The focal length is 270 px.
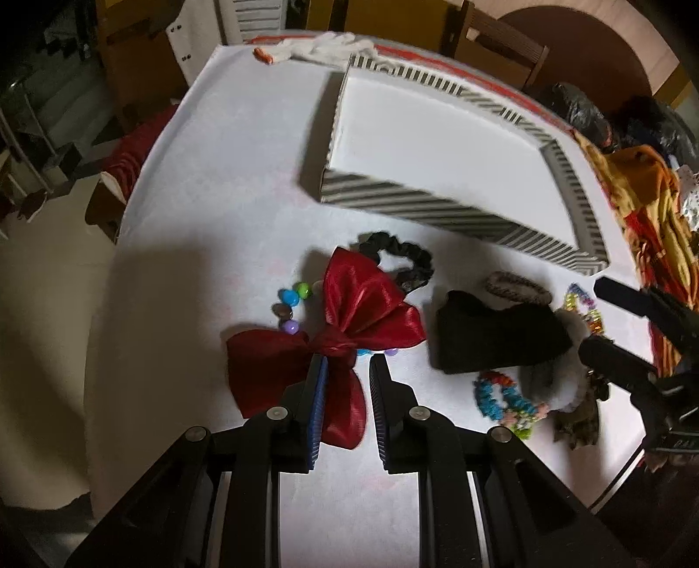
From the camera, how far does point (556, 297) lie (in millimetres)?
212

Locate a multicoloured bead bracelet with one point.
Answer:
(290,301)

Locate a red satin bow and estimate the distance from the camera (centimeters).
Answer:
(354, 323), 13.8 centimeters

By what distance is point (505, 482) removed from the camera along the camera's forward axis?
4.7cm

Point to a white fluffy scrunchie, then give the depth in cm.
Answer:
(563, 384), 14.5 cm

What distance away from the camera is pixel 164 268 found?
0.152 m

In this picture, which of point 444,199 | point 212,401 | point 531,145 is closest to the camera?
point 212,401

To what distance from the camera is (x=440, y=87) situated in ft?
0.842

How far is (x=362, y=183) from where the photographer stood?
0.162 metres

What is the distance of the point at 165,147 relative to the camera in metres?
0.187

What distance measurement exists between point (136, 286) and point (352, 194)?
166mm

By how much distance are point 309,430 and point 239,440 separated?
2.3 cm

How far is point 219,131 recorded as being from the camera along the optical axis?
0.651ft

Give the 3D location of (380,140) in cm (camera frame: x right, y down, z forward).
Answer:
(2.9, -14.3, 22.2)

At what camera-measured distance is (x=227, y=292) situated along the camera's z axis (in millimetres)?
156

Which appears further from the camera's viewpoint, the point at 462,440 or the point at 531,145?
the point at 531,145

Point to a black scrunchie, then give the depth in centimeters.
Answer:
(401, 257), 18.4 centimeters

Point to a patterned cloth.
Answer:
(655, 209)

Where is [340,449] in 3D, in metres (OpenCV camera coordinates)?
(-0.006, 0.092, 0.139)

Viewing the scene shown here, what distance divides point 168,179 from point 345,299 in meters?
0.184

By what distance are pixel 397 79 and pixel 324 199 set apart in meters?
0.230

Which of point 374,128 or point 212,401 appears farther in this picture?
point 374,128
